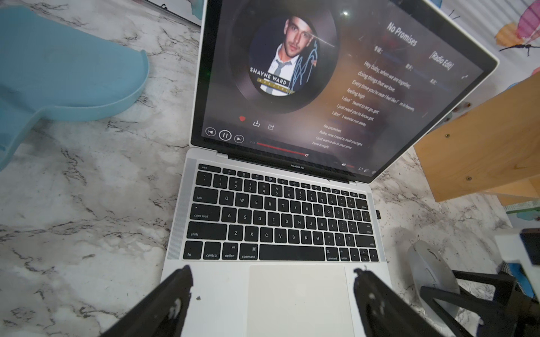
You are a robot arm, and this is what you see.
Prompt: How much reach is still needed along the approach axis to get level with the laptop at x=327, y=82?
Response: 0.154 meters more.

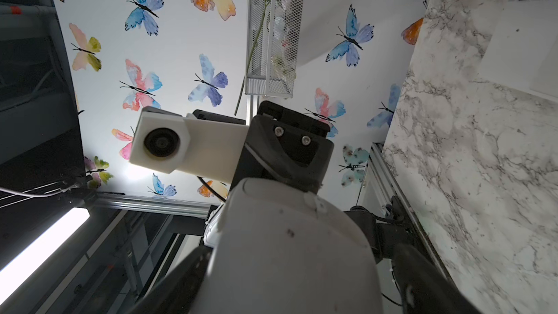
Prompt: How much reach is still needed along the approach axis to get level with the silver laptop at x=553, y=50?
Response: 0.192 meters more.

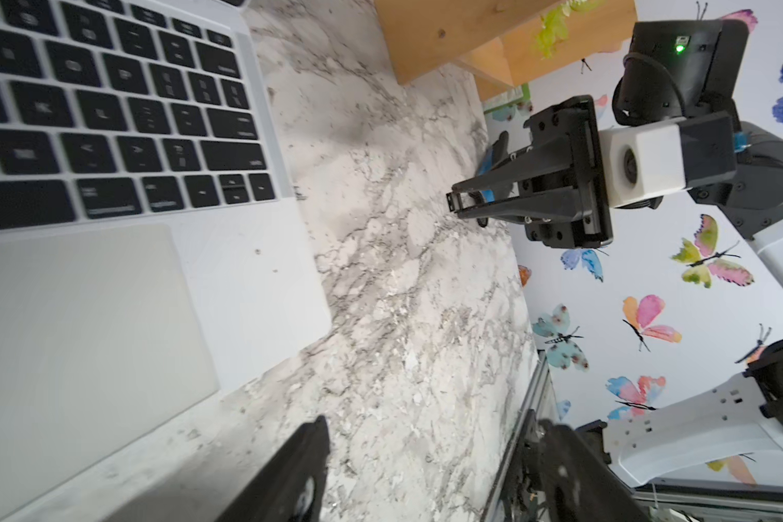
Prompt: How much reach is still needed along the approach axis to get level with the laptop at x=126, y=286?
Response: 0.070 meters more.

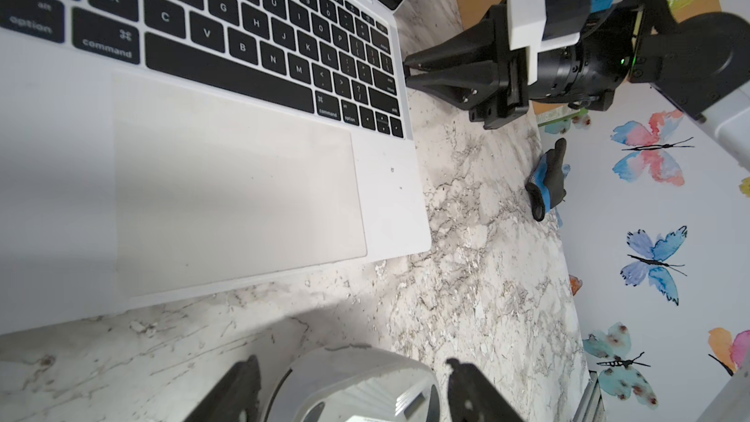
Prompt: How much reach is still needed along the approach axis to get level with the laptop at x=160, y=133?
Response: 0.072 meters more.

